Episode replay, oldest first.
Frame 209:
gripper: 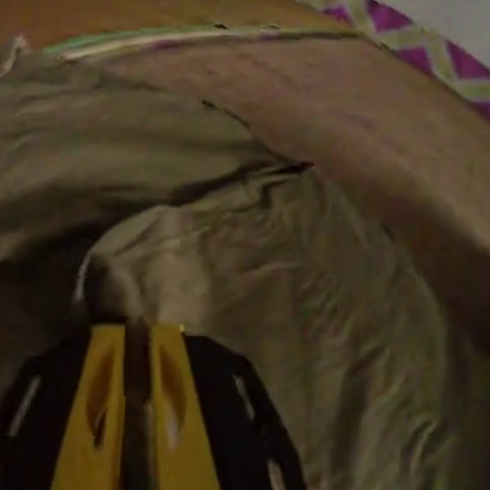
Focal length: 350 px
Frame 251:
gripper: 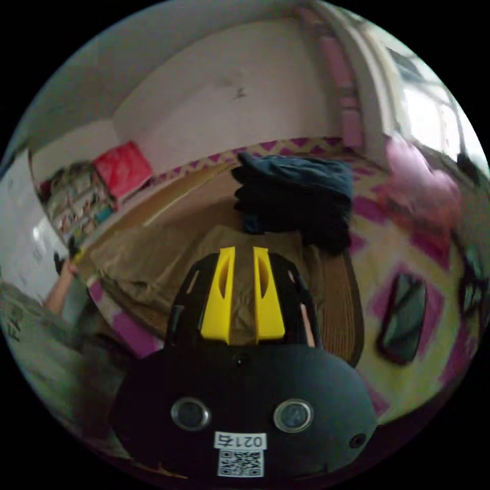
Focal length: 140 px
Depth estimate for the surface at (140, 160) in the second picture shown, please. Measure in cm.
Approximately 262.6 cm.
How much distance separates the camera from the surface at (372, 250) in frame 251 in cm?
Approximately 37.1 cm.
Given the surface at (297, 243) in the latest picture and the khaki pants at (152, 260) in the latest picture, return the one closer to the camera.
The surface at (297, 243) in the latest picture.
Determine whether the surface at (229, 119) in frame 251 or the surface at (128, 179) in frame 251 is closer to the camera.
The surface at (229, 119) in frame 251.
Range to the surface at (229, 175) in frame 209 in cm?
Approximately 38.1 cm.
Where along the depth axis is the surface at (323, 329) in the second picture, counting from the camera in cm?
Approximately 25.7 cm.
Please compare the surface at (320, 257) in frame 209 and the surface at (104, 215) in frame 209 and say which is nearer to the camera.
The surface at (104, 215) in frame 209.
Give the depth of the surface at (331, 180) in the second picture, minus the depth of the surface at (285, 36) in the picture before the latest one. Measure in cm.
-70.6 cm.
